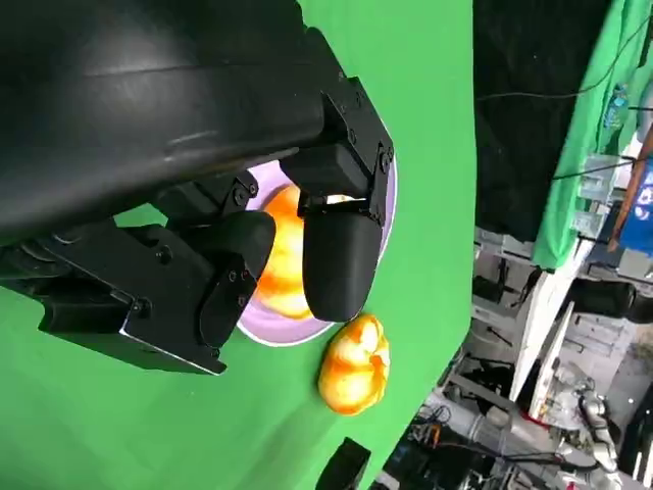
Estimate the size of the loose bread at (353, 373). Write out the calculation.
Physical size ≈ 10.5 cm
Opposite edges: (345, 415), (366, 314)
Apparent size = √((366 − 345)² + (415 − 314)²) = 103 px
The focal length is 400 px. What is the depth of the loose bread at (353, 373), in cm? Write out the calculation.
Distance = focal length × physical size / apparent size = 400 × 10.5 / 103 = 40.8 cm
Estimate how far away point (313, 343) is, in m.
0.390
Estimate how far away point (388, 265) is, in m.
0.464
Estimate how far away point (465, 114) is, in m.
0.514
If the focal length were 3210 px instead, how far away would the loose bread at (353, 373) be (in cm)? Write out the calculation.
Distance = focal length × physical size / apparent size = 3210 × 10.5 / 103 = 327.2 cm
